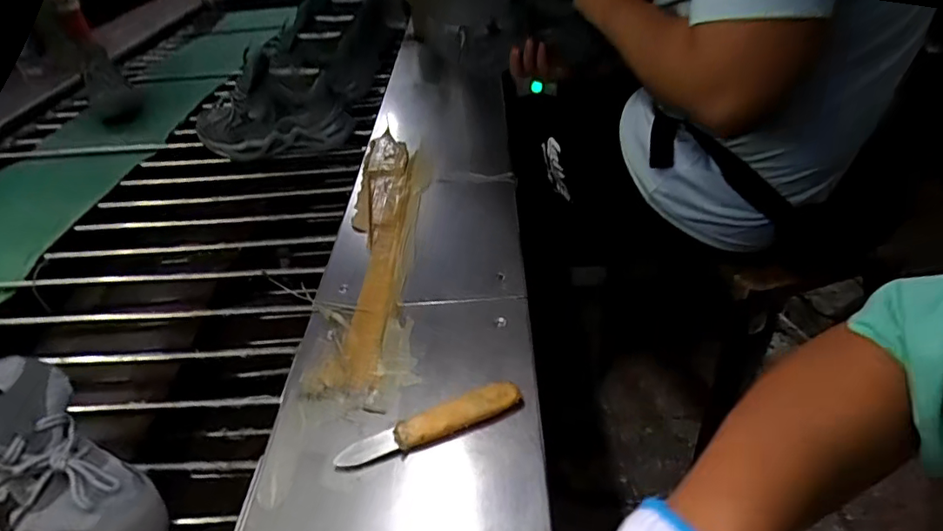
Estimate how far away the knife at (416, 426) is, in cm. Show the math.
Opposite edges: (333, 465), (518, 389)
Actual span across the line of sight ≈ 17.2 cm
Apparent span = √((518 − 333)² + (465 − 389)²) = 200 px
Focal length ≈ 540 px
Distance from the camera = focal length × actual span / apparent span = 540 × 17.2 / 200 = 46.4 cm
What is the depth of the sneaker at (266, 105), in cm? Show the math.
Opposite edges: (196, 121), (356, 121)
Actual span across the line of sight ≈ 27.6 cm
Apparent span = 356 − 196 = 160 px
Distance from the camera = focal length × actual span / apparent span = 540 × 27.6 / 160 = 93.2 cm
